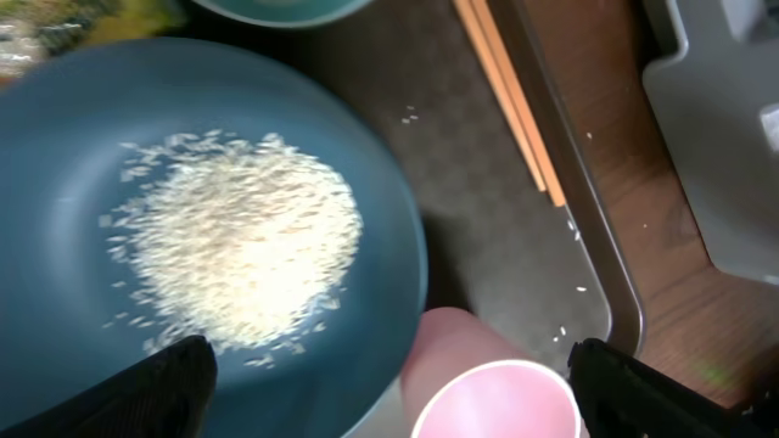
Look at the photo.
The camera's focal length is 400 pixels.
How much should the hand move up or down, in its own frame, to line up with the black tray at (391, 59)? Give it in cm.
up 5.6 centimeters
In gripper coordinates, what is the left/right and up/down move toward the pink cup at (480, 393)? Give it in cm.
right 4.8 centimeters / down 10.8 centimeters
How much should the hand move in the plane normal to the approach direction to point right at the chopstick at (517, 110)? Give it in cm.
right 7.3 centimeters / up 2.9 centimeters
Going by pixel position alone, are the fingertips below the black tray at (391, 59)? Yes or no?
yes
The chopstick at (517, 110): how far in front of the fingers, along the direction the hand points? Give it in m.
0.161 meters
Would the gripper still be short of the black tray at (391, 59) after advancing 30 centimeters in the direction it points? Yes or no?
no
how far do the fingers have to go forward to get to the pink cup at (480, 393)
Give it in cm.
8.1 centimeters
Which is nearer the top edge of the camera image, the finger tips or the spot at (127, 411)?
the finger tips
